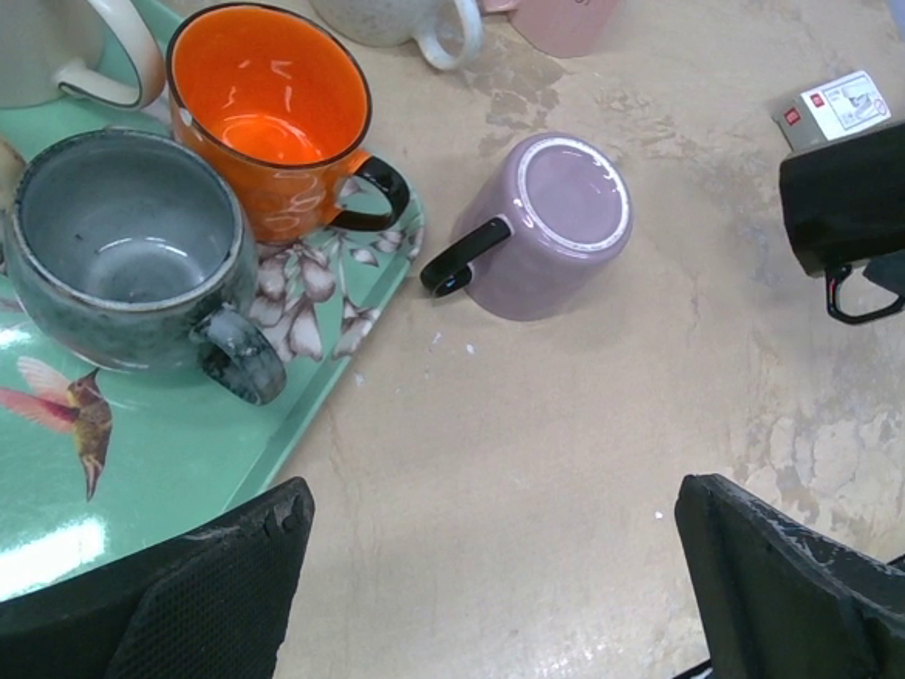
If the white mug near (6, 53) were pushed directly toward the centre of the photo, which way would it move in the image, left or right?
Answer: Right.
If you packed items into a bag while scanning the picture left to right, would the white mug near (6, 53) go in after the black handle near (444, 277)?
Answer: No.
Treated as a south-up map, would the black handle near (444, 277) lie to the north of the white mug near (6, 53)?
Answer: Yes.
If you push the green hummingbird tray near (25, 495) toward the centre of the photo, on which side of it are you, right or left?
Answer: Left.
